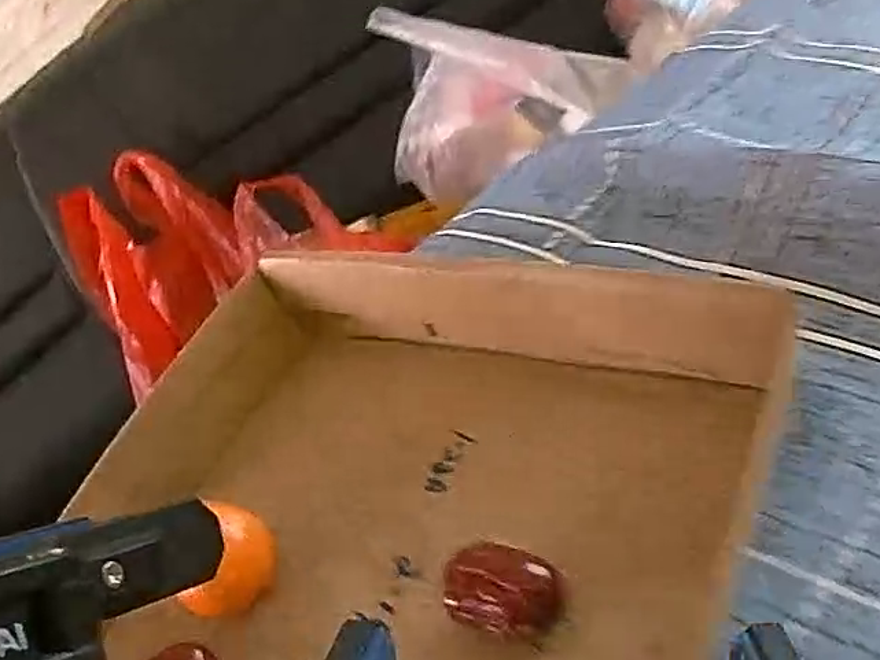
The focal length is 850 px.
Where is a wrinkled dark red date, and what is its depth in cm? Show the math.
Pixel: (504, 592)
Edges: (444, 574), (562, 606)
Size in pixels = √((562 − 444)² + (606 − 574)²) = 122 px
Real size ≈ 3.1 cm
Distance from the camera = focal length × real size / size in pixels = 850 × 3.1 / 122 = 21.6 cm
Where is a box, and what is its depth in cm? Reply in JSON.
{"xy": [397, 412], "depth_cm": 27.3}
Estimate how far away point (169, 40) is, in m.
0.892
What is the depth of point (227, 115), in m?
0.931
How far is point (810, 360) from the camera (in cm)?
23.8
